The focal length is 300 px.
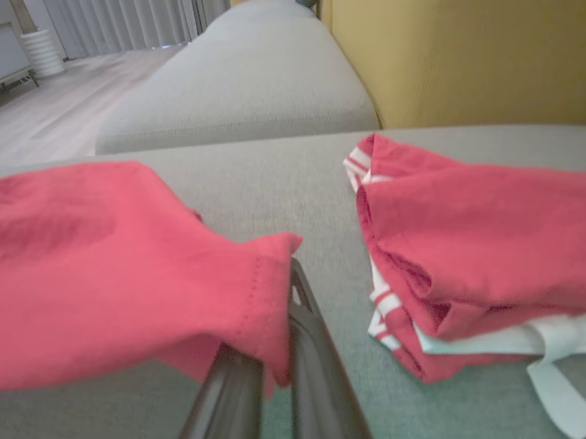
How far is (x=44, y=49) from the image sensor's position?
2.593m

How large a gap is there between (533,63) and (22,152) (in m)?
1.920

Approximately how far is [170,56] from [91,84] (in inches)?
31.59

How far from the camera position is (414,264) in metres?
0.159

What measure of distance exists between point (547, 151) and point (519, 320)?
25.2 centimetres

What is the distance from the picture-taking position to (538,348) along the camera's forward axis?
0.141 meters

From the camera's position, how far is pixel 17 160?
133.0cm

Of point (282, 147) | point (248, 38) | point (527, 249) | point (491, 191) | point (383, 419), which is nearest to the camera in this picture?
point (383, 419)

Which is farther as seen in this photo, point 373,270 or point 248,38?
point 248,38

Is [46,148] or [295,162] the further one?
[46,148]

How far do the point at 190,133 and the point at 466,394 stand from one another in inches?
21.30

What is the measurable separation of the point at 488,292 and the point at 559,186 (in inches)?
4.25

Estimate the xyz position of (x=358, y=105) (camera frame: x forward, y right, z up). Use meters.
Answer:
(0.569, 0.117, 0.206)

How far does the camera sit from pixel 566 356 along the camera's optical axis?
149 millimetres

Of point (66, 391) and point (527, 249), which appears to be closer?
point (66, 391)

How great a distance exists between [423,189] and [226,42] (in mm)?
977

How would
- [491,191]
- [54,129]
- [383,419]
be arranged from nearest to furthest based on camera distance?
1. [383,419]
2. [491,191]
3. [54,129]

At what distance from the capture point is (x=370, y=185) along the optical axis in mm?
194

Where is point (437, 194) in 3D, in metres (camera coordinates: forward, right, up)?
(0.192, 0.089, 0.015)

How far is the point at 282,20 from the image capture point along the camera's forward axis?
1291 mm

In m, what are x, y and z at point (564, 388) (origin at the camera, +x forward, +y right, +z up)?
(0.137, 0.128, -0.079)

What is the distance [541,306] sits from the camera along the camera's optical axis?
0.487 feet

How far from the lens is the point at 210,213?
9.78 inches
